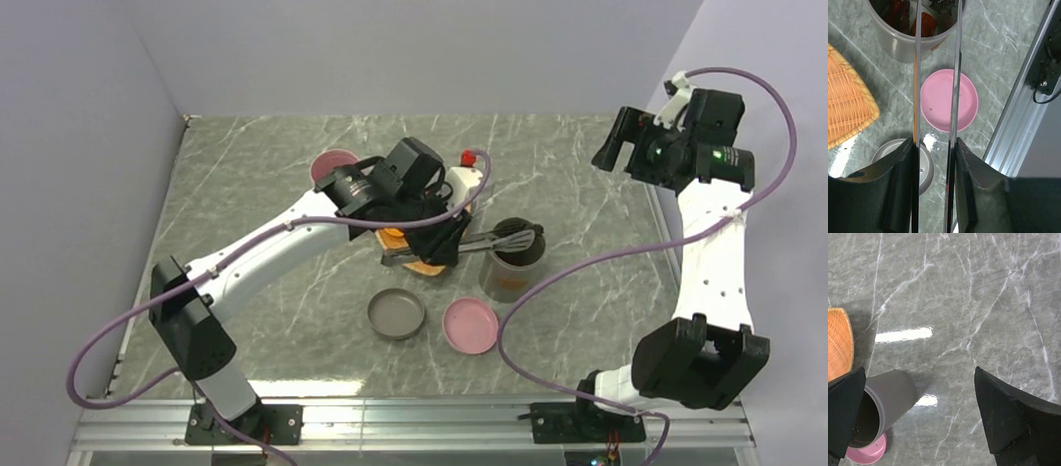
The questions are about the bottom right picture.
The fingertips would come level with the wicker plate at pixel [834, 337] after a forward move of 24.9 centimetres.
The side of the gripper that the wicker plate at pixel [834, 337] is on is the left.
